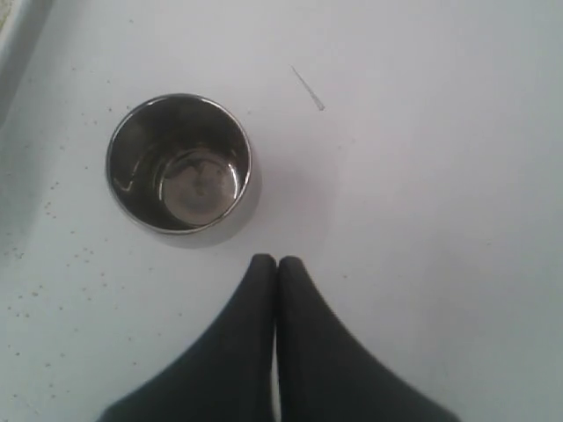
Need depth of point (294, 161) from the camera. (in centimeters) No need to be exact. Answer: 30 cm.
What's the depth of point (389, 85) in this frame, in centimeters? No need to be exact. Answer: Looks like 31 cm.
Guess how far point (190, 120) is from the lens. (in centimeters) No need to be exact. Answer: Estimated at 24 cm.
